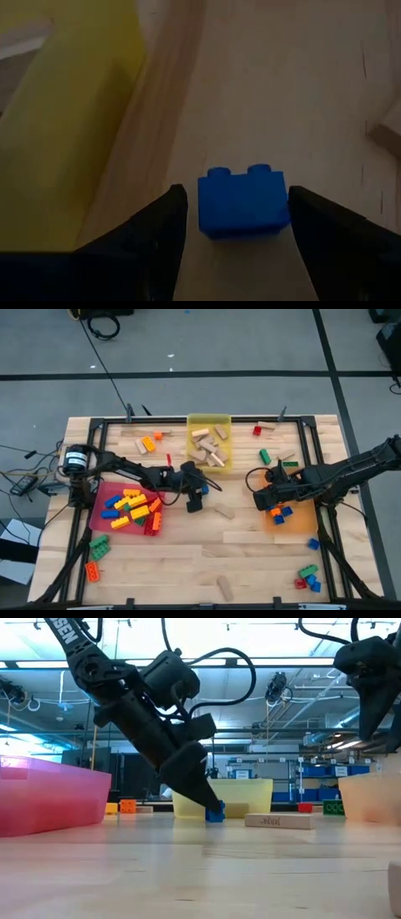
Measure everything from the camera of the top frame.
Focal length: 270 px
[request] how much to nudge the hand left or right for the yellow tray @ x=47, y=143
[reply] left by 7.0 centimetres
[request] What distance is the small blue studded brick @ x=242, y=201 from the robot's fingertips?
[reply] about 1.4 centimetres
